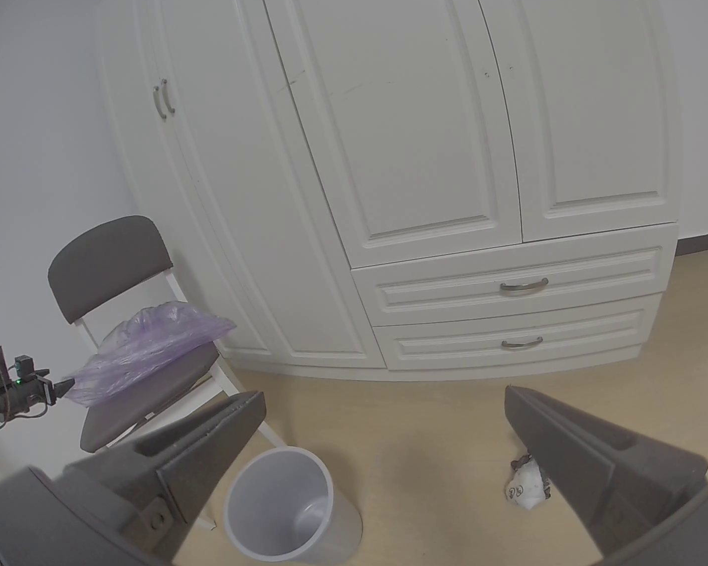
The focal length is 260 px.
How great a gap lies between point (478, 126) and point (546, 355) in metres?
0.609

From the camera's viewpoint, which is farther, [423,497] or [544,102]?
[423,497]

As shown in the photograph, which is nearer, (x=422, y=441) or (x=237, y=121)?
(x=237, y=121)

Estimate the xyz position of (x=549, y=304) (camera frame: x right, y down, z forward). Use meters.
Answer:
(0.453, 0.056, 0.504)

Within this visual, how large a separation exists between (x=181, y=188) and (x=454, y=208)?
0.776 meters

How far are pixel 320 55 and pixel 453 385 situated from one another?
0.924 m

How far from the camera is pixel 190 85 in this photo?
1.643 ft

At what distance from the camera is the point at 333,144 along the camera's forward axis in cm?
48.7

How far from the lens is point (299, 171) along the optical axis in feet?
1.779

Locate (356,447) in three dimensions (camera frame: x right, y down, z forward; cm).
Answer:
(-0.2, 47.3, 67.9)

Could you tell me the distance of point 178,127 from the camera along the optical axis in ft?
1.894

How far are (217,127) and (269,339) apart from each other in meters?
0.696

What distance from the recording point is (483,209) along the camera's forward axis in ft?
1.505

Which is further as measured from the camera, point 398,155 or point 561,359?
point 561,359

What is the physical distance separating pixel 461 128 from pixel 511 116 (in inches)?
3.74

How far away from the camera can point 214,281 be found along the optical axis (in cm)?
85.8

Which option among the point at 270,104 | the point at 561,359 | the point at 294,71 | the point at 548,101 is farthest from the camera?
the point at 561,359

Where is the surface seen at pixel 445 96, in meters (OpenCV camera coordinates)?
(0.159, -0.332, 0.373)

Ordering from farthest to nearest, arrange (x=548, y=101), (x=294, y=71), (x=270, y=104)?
(x=270, y=104) → (x=294, y=71) → (x=548, y=101)

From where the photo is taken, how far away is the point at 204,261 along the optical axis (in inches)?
32.33

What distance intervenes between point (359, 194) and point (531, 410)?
0.517 meters

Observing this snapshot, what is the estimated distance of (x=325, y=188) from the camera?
1.791 ft

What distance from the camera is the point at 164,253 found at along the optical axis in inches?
27.45
